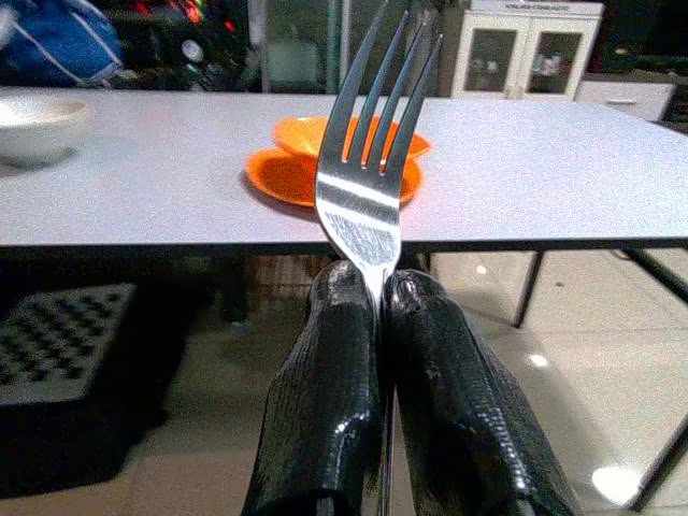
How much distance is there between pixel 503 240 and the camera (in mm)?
413

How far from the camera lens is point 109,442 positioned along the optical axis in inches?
33.37

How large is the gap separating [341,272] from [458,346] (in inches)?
1.24

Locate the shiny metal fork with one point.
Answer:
(366, 161)

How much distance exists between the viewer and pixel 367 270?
10.5 cm

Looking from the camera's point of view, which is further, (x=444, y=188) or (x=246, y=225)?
(x=444, y=188)

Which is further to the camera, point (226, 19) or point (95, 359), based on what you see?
point (226, 19)

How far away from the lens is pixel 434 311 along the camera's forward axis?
7.6cm

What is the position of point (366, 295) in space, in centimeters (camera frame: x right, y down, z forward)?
(0.4, 0.8, 8.5)

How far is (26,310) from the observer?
984mm

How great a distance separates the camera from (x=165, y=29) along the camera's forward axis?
46.79 inches

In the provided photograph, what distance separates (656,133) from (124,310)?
1141 mm

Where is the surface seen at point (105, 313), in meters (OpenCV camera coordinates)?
(-0.537, 0.129, 0.975)

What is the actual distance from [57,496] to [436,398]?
1075 millimetres

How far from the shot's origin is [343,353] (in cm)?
6.4

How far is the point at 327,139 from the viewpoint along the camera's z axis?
119 millimetres

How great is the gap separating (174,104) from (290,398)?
91.4 cm

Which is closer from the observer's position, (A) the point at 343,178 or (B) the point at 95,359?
(A) the point at 343,178
